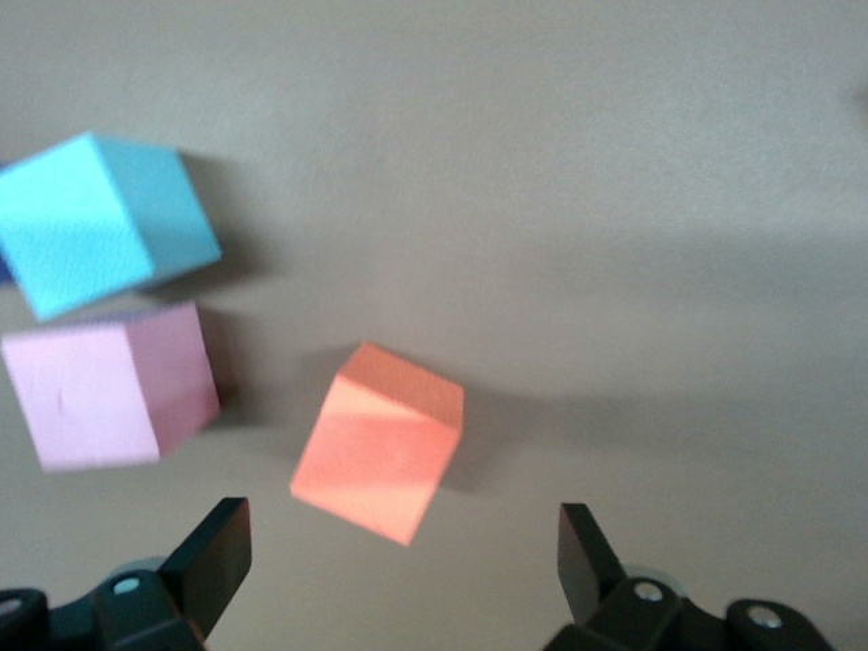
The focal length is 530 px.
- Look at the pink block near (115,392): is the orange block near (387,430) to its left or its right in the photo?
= right
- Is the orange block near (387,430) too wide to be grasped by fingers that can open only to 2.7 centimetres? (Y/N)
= Y
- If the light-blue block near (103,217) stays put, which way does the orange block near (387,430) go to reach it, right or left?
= left
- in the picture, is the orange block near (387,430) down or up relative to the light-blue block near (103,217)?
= down
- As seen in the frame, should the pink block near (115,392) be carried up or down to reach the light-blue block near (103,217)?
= up
